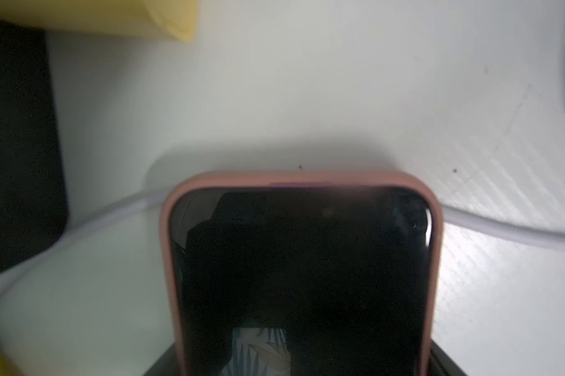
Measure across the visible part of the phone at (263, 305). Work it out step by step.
True size ≈ 7.1 cm
Edges: (170, 305), (433, 305)
Size in pixels = 433 − 170 = 263 px
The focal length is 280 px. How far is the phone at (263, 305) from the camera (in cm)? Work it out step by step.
Depth = focal length × true size ÷ size in pixels = 280 × 7.1 ÷ 263 = 7.6 cm
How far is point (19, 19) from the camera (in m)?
0.064
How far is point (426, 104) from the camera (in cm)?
7.8
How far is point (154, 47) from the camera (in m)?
0.075
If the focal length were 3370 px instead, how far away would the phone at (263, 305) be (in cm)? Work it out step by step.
Depth = focal length × true size ÷ size in pixels = 3370 × 7.1 ÷ 263 = 91.0 cm
